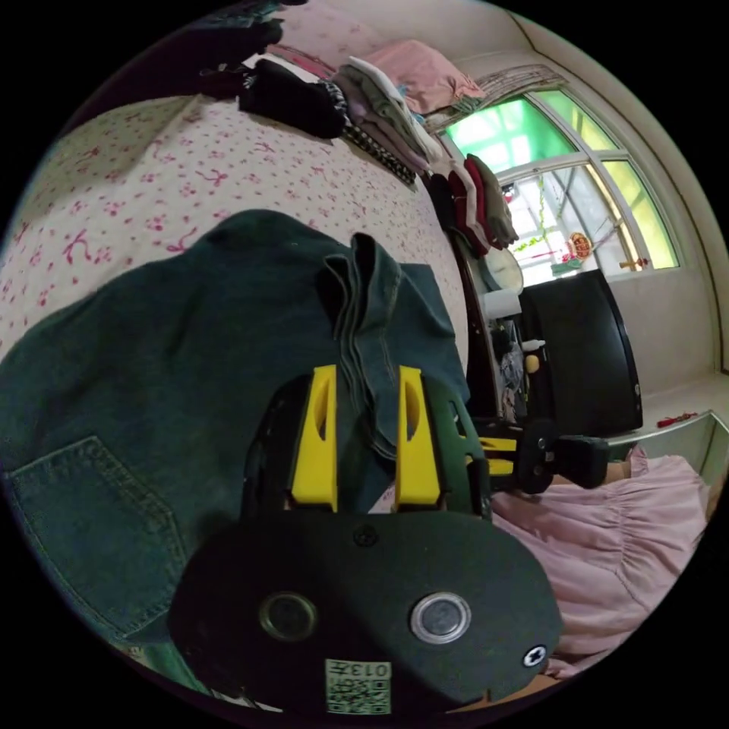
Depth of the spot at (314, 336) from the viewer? Somewhere near 6.9 inches.
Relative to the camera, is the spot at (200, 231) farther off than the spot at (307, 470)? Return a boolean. true
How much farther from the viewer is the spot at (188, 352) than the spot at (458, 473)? It's 1.4 inches deeper.
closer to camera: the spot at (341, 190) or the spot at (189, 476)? The spot at (189, 476), I think.
